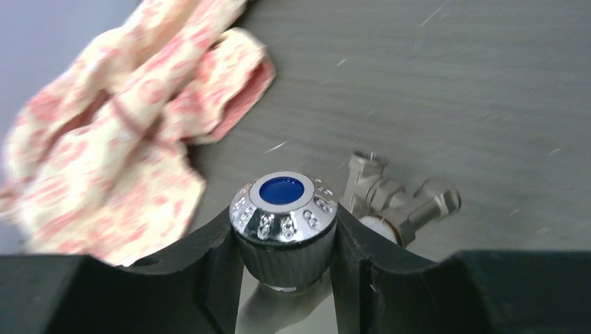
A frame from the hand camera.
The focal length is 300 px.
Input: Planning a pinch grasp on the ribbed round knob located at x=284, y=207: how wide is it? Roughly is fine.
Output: Roughly 4 cm.
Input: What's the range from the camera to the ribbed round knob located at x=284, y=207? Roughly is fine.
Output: Roughly 10 cm.
